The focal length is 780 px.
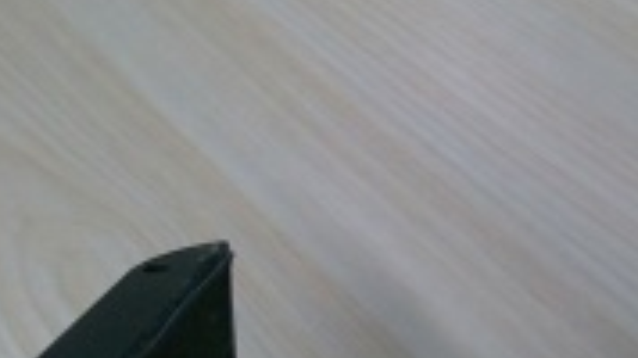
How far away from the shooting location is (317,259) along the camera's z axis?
0.148 meters

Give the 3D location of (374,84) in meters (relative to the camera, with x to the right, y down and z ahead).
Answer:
(0.012, -0.020, 0.164)

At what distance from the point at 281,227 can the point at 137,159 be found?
0.039 meters

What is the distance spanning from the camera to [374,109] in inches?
6.33

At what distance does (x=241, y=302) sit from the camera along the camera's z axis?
0.491 feet

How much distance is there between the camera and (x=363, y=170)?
15.5 cm

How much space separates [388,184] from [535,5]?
0.050m

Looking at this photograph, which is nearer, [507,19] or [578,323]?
[578,323]

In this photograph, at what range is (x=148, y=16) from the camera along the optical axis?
0.638 feet

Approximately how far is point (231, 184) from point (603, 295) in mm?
77

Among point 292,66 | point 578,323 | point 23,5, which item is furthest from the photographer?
point 23,5

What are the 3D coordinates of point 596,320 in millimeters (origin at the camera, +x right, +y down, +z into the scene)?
(47, 24, 126)

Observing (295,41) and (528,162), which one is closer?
(528,162)

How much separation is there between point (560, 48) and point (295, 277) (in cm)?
7.0

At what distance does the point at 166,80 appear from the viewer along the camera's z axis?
0.183 m

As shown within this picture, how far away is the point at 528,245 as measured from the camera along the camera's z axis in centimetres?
13.6

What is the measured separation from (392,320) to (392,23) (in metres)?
0.067

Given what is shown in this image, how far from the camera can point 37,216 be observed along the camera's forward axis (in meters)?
0.175

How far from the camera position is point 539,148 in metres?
0.145

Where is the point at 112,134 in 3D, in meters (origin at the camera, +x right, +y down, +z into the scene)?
(-0.044, -0.010, 0.180)

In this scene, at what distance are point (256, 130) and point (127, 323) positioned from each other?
0.311ft

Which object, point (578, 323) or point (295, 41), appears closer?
point (578, 323)

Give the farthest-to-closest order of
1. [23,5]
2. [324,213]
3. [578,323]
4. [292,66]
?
[23,5], [292,66], [324,213], [578,323]
